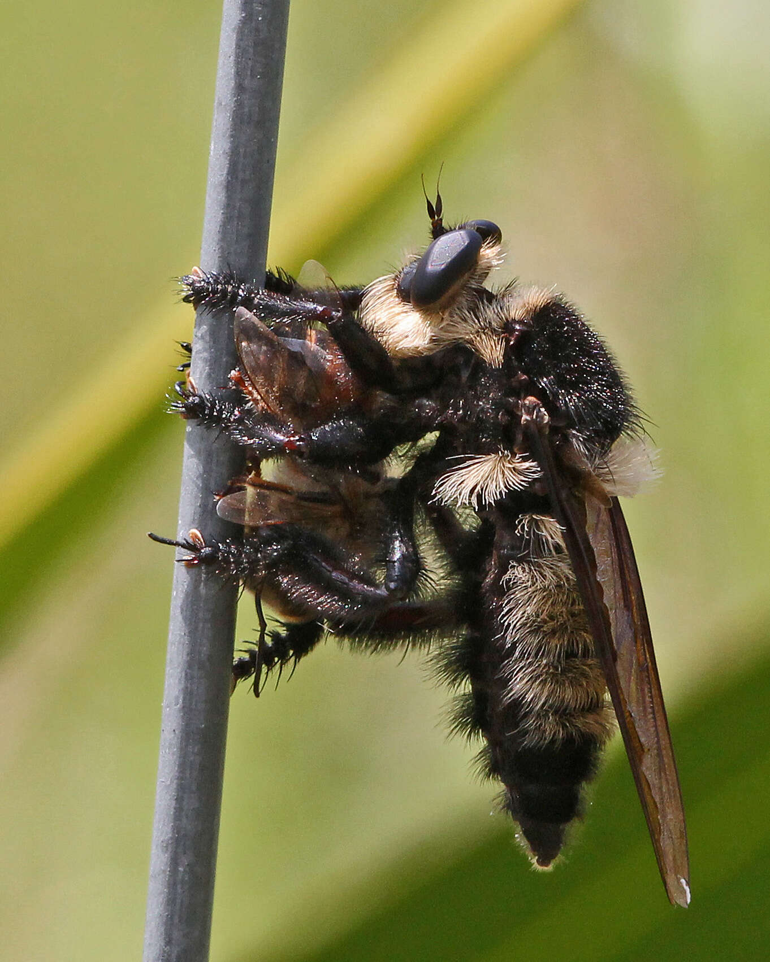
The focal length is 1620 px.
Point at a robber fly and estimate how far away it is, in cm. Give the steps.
Pixel: (523, 537)
Edge pixels: (393, 272), (677, 902)
Apparent span = √((677 − 393)² + (902 − 272)²) = 691 px
True span ≈ 2.5 cm
Distance from the camera = focal length × true span ÷ apparent span = 1620 × 2.5 ÷ 691 = 5.9 cm
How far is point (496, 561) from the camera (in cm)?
6.0
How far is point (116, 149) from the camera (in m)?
0.072
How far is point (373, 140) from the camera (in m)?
0.075
